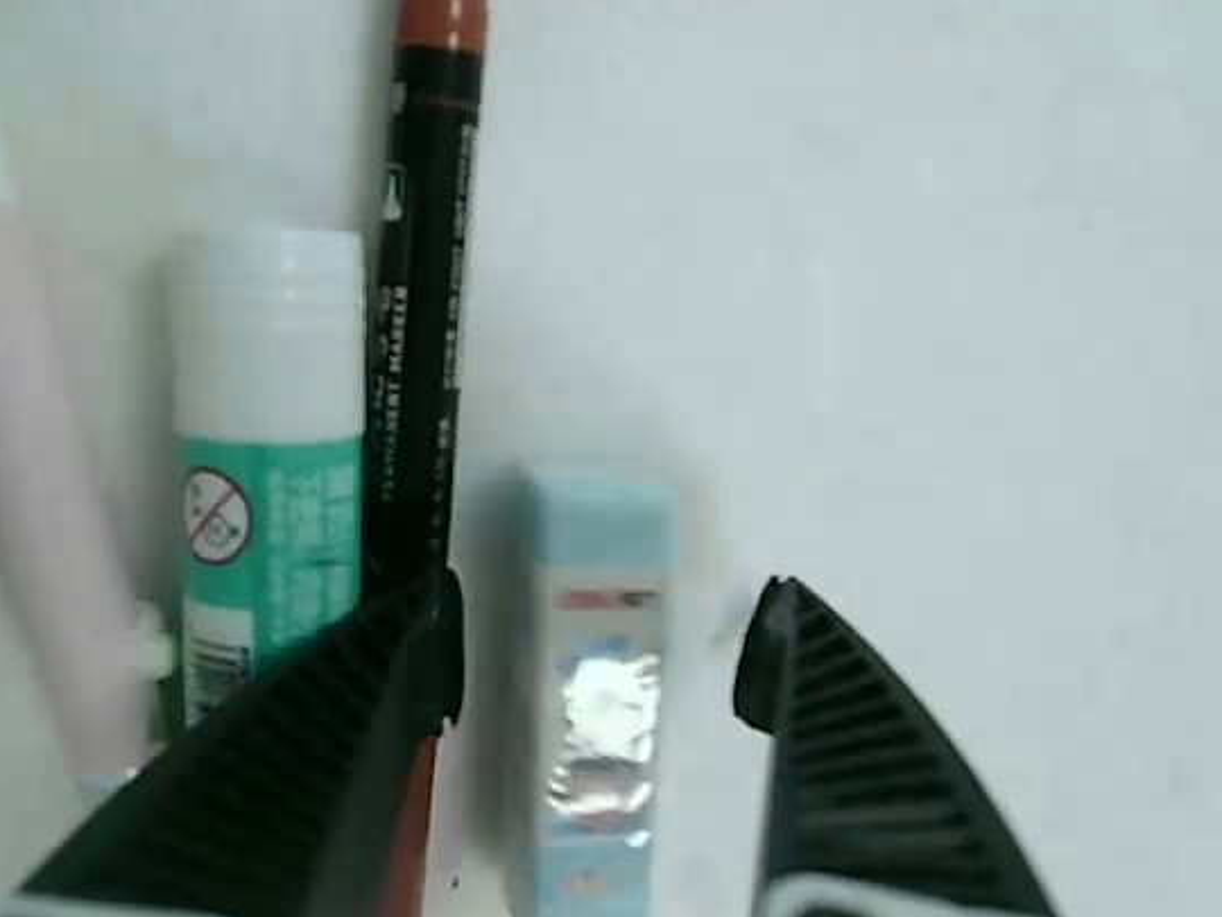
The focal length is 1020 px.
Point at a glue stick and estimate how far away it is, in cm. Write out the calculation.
Location: (268, 487)
Edges: (184, 474), (358, 474)
Size in the image = 358 − 184 = 174 px
True size ≈ 2.1 cm
Depth = focal length × true size / size in the image = 1020 × 2.1 / 174 = 12.3 cm
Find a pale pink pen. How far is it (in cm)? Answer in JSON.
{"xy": [3, 374], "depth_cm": 12.7}
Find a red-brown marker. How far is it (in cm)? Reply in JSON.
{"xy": [419, 281], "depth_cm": 13.5}
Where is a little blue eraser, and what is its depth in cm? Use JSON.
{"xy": [594, 714], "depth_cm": 14.4}
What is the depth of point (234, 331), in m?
0.122
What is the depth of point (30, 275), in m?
0.127
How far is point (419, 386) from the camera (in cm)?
13.8
